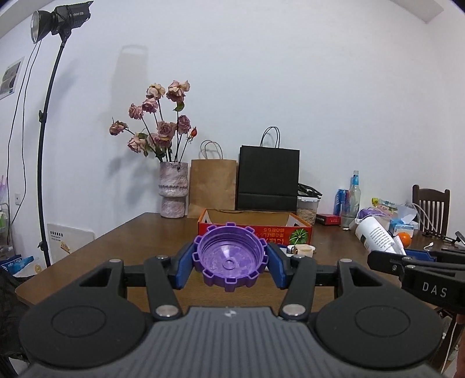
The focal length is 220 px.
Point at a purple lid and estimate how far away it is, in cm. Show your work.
Location: (231, 257)
Endpoints: (195, 250), (266, 264)
Span in the image = √((266 - 195)² + (264 - 250)²) = 72 px
Actual span ≈ 4.7 cm
Distance from the camera = focal length · actual span / span in the image = 220 · 4.7 / 72 = 14.4 cm
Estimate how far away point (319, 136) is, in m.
0.987
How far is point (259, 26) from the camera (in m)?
0.922
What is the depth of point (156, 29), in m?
0.918
